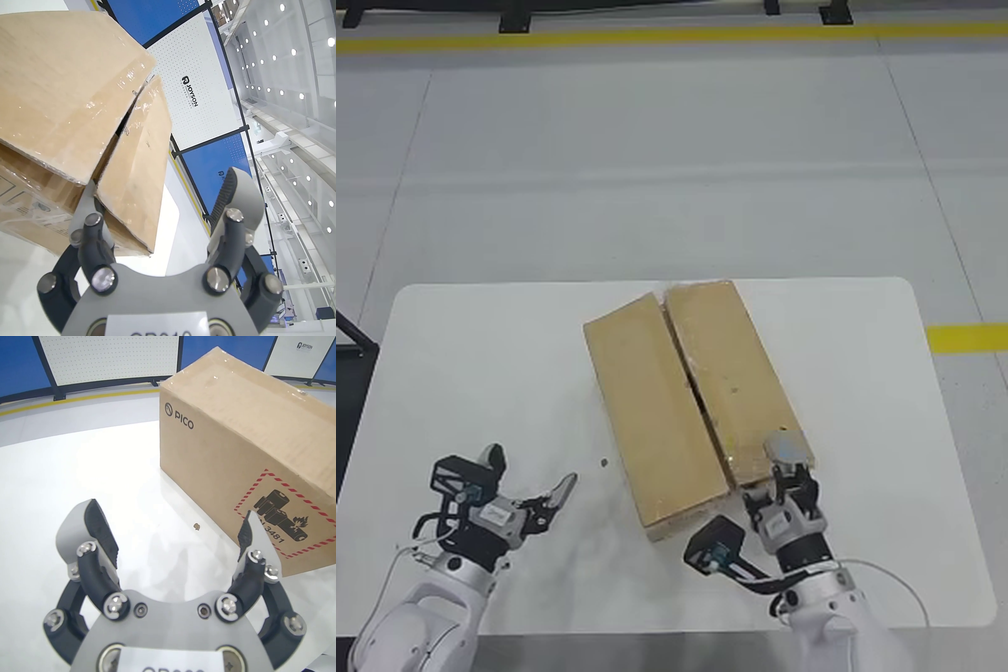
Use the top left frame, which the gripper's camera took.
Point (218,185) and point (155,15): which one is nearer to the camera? Point (155,15) sits closer.
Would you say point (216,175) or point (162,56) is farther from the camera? Point (216,175) is more distant.
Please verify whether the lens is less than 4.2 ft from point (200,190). Nope
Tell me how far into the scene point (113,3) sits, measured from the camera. Its depth is about 5.9 ft.
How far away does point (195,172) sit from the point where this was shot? Maybe 9.3 ft.
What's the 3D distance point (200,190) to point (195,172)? I get 1.3 ft.
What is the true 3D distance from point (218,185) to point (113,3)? Looks like 10.3 ft.
